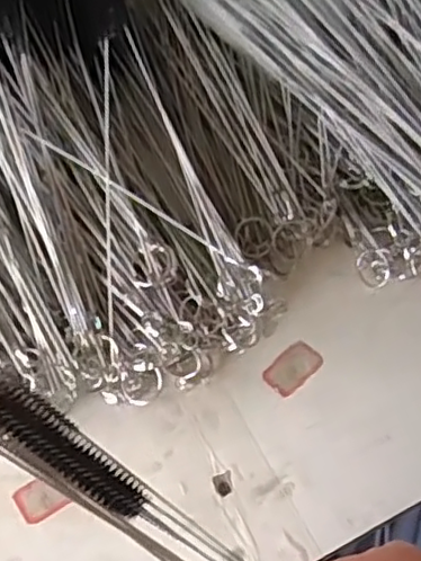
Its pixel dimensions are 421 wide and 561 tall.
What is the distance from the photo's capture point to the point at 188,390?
1.379ft

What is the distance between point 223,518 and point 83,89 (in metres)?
0.276

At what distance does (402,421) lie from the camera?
405 millimetres

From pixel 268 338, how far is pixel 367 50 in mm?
203

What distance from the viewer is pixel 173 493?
15.21 inches

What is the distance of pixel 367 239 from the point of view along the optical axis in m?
0.455

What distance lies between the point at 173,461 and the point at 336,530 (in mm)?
99

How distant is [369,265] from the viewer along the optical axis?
0.456 metres

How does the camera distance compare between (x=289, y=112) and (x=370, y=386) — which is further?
(x=289, y=112)

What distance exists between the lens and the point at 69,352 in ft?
1.301

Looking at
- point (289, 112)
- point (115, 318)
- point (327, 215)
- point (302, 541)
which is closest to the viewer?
point (302, 541)

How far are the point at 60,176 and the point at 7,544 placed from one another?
8.26 inches

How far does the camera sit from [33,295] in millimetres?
410

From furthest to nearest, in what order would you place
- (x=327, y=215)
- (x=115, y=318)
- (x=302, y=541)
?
(x=327, y=215)
(x=115, y=318)
(x=302, y=541)

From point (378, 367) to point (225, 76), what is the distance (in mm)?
225

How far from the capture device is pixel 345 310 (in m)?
0.446

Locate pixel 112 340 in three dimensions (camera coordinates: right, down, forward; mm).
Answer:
(-54, 34, 398)

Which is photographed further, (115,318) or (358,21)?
(358,21)

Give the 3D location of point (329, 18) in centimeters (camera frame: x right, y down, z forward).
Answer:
(7.9, -16.8, 48.9)

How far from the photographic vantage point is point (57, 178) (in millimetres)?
436

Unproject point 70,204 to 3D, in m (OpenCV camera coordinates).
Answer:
(-0.080, -0.042, 0.432)

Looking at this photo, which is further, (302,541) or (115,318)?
(115,318)

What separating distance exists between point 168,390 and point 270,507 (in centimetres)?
9.2
